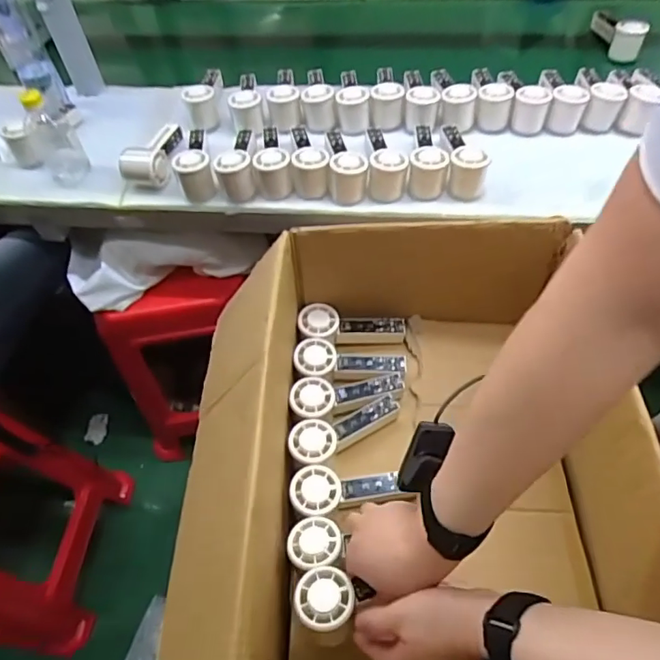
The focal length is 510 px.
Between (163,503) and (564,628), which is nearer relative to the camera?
(564,628)

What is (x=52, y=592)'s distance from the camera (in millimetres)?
1082

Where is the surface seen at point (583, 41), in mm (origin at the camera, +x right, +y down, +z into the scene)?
(565, -643, 1137)

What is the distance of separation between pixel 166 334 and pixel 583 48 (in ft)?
3.611

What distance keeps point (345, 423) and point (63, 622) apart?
2.979 feet

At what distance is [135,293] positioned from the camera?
0.975 metres

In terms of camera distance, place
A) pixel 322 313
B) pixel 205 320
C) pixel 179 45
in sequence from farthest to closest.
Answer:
pixel 179 45
pixel 205 320
pixel 322 313

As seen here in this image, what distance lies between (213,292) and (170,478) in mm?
714

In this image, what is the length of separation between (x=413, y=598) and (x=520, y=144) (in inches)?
29.93

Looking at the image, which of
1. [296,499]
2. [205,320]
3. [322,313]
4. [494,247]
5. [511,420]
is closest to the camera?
[511,420]

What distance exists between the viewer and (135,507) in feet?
4.454

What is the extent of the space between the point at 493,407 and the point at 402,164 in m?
0.507

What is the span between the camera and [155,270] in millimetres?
966

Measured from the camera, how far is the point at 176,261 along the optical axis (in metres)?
0.961

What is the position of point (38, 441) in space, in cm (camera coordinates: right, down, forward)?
(-60.1, 23.0, 105.4)

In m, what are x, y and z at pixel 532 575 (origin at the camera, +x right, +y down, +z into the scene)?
(0.220, 0.267, 0.555)

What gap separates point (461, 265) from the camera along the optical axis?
68.3 cm

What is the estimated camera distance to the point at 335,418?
67.8cm

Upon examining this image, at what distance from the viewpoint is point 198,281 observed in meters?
0.995

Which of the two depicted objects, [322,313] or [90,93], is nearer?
[322,313]

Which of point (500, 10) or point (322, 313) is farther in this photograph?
point (500, 10)

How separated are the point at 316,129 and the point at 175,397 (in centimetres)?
88.8

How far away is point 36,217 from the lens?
916 millimetres
